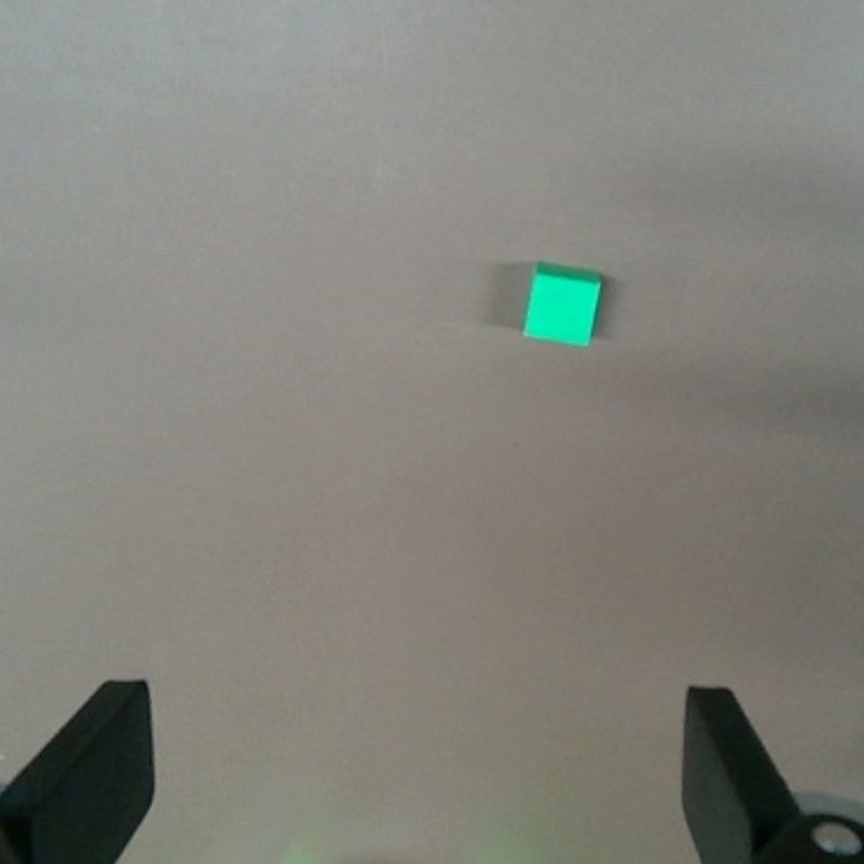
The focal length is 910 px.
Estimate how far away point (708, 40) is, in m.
0.457
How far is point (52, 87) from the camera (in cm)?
49.1
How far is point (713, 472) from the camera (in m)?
0.537
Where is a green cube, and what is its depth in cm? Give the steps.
Pixel: (566, 293)
Edge pixels: (556, 342), (569, 266)
Size in pixels = sqrt((569 - 556)^2 + (342 - 266)^2) = 77 px
Actual size ≈ 4.2 cm
Distance = focal length * actual size / size in pixels = 910 * 4.2 / 77 = 49.6 cm
